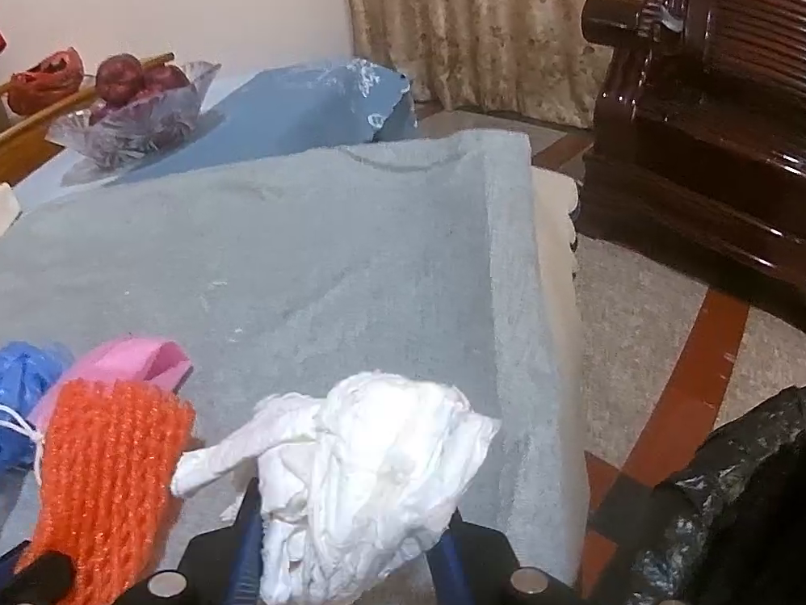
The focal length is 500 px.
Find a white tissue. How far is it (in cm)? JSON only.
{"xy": [366, 473], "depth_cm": 10.2}
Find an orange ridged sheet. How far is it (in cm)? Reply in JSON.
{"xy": [114, 440], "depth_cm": 17.7}
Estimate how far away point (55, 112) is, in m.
1.063
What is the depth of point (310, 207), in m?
0.353
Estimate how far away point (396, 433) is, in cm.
10.6
